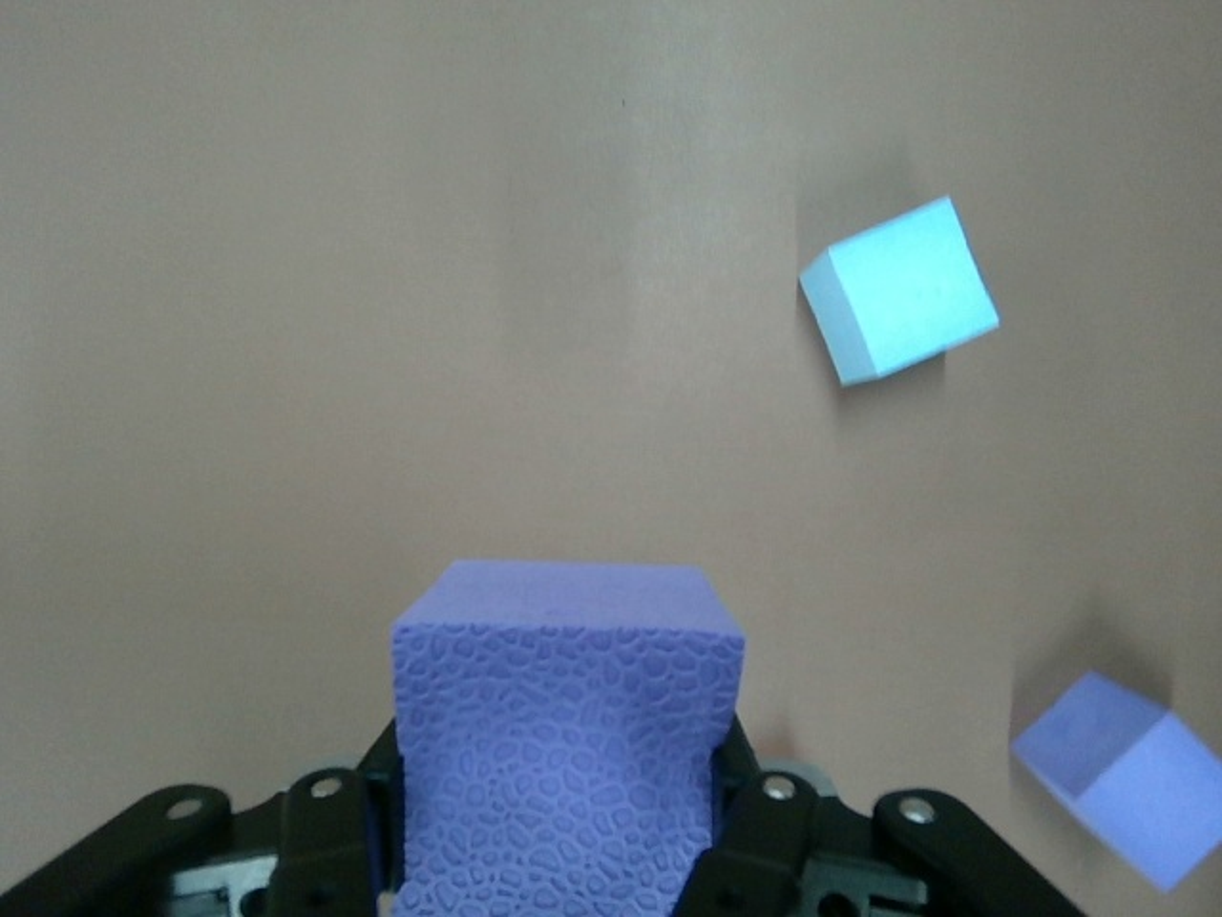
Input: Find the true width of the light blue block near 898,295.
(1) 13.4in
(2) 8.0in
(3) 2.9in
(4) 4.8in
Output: 3
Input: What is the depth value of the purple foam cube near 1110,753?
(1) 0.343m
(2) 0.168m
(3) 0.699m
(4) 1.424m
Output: 1
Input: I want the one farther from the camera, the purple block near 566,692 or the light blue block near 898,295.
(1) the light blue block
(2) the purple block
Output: 1
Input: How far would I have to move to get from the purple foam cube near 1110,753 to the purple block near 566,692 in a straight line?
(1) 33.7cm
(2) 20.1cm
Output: 1
